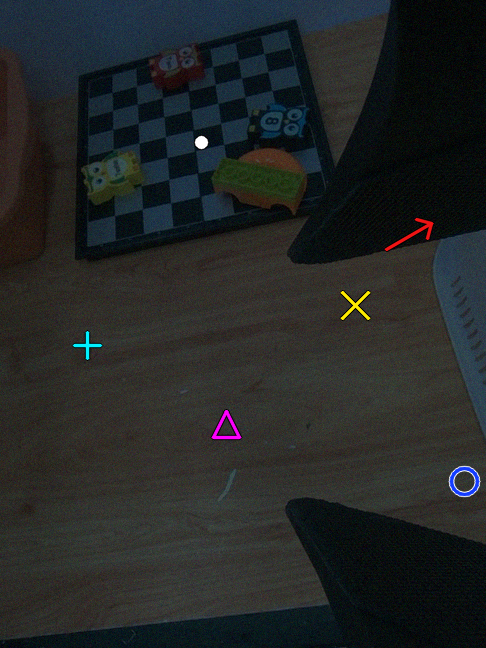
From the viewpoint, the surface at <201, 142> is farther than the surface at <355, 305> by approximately 4.1 inches.
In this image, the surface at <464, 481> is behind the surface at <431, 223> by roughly 10.3 inches.
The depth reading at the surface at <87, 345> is 19.4 inches.
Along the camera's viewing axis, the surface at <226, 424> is 16.9 inches out.
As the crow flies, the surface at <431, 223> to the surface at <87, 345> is 17.6 inches.
